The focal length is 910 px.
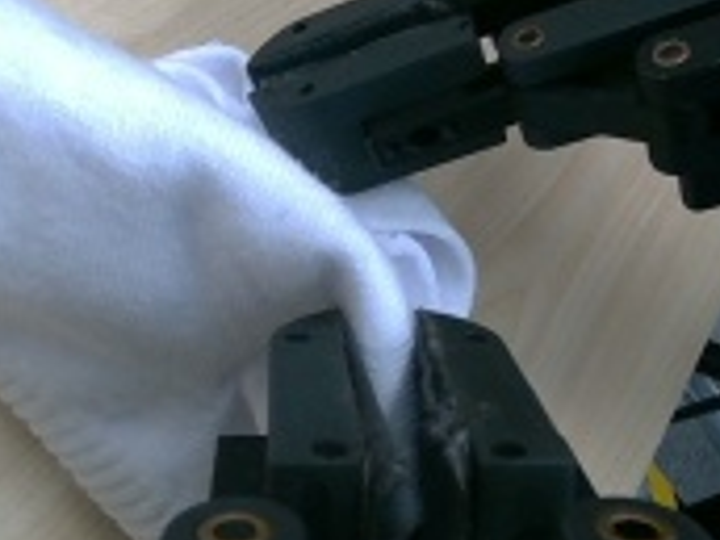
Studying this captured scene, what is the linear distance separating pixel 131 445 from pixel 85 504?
0.129 feet

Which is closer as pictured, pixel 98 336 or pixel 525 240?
pixel 98 336

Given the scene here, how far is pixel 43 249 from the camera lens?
0.316ft

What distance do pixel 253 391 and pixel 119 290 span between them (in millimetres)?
22

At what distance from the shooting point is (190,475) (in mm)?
122

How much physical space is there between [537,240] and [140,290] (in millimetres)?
171

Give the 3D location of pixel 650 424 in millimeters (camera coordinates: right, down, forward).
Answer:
(83, 44, 262)

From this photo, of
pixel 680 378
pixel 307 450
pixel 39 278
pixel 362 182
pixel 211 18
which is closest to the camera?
pixel 307 450

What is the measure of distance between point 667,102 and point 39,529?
12.0cm

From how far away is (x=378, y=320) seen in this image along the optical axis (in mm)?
97

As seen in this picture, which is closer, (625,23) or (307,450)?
(307,450)

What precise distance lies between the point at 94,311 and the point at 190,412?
2.1 cm

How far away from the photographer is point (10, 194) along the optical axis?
0.307 feet

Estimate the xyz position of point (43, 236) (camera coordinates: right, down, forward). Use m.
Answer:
(-0.034, -0.004, 0.096)

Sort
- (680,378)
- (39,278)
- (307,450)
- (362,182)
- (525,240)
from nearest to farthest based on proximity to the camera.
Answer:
1. (307,450)
2. (39,278)
3. (362,182)
4. (525,240)
5. (680,378)

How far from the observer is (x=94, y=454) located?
12.4 cm

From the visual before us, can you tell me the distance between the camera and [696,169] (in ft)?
0.49

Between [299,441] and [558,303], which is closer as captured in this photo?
[299,441]

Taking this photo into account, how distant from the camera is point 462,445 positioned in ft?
0.26

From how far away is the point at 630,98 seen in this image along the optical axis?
0.14 meters

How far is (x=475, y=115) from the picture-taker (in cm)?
15.6

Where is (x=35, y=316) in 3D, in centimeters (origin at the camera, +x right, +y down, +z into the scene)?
(-3.8, 0.5, 10.4)

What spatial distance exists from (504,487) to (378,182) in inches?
3.90
